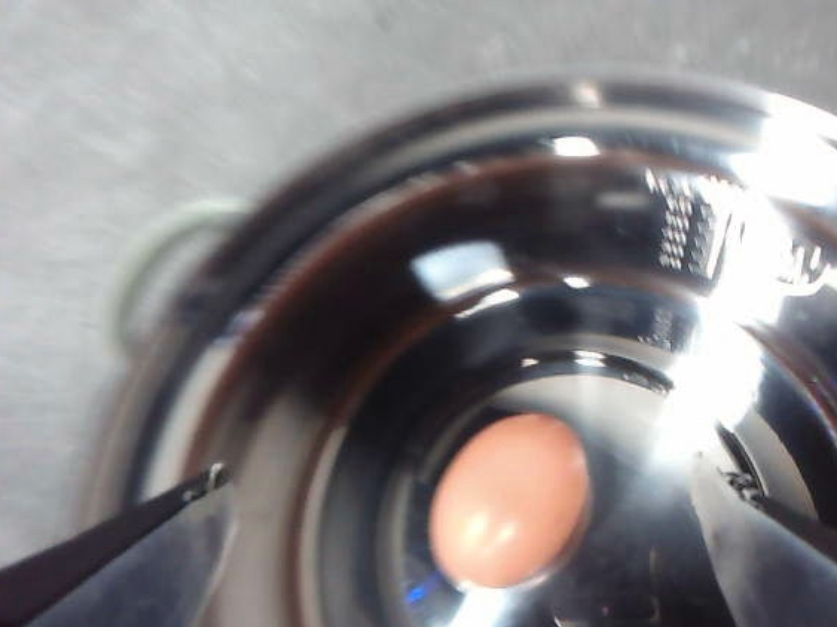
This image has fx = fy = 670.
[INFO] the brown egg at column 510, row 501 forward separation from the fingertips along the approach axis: 53 millimetres.
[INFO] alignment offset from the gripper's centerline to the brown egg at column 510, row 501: Right by 12 millimetres, then down by 39 millimetres.
